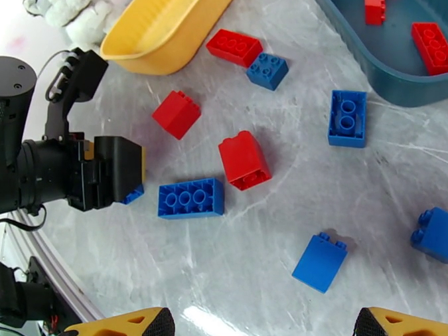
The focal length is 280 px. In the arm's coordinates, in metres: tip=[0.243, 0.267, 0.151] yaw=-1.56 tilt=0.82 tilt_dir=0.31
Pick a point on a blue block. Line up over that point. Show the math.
Blue block: at (320, 264)
Going straight down, the gripper lands at: (317, 291)
Error right in the image ≈ 0.004 m
Error up in the image ≈ 0.024 m
Image right, in the arm's axes = (cos(yaw), sin(yaw)) = (cos(-1.56), sin(-1.56)) = (0.011, -1.000)
Image up, in the arm's axes = (-sin(yaw), cos(yaw)) = (1.000, 0.011)
Move = error right * image right + error up * image up = 0.004 * (0.011, -1.000) + 0.024 * (1.000, 0.011) = (0.024, -0.004) m
Goal = tip + move = (0.243, 0.267) + (0.024, -0.004) = (0.267, 0.263) m
Length of the move = sqrt(0.024^2 + (-0.004)^2) = 0.024 m
Lined up already (within 0.02 m)? 0.024 >= 0.02, so no
